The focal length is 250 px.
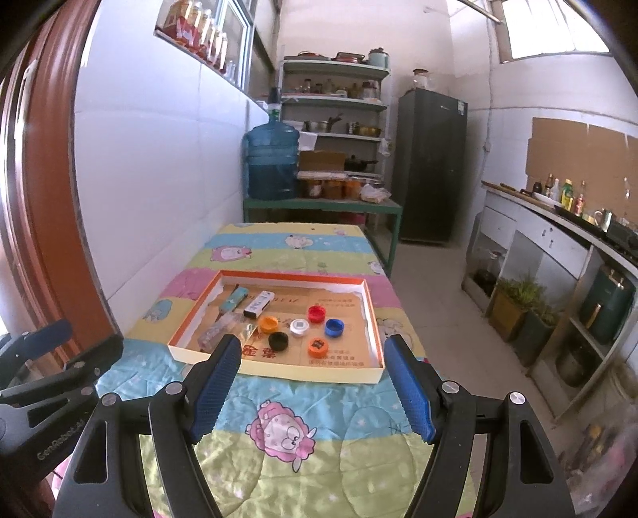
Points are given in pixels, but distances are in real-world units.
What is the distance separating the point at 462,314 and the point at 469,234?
1144 mm

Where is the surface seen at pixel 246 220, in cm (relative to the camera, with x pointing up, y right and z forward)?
(26.1, -34.1, 118.5)

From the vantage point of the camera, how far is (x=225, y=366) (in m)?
0.094

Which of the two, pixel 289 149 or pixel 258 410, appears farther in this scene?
pixel 289 149

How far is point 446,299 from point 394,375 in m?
1.549

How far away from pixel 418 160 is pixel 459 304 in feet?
4.133

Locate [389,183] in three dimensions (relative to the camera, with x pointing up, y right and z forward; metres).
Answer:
(0.869, 0.725, 2.214)

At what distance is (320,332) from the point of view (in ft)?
1.253

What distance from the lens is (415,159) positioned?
1.829 metres

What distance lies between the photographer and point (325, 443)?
0.223 metres

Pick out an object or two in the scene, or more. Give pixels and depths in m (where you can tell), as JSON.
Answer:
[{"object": "shallow cardboard tray", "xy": [279, 371], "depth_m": 0.292}, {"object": "blue water jug", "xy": [273, 161]}, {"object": "dark fridge", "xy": [433, 163], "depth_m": 1.844}]

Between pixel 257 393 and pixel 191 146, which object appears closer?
pixel 257 393

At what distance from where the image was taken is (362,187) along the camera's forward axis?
1217mm

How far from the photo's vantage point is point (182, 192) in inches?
21.06

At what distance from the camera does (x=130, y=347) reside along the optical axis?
1.006ft

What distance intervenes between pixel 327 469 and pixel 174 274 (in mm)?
517

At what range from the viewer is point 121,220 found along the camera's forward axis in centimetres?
31.8

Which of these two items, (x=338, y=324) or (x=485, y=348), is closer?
(x=338, y=324)
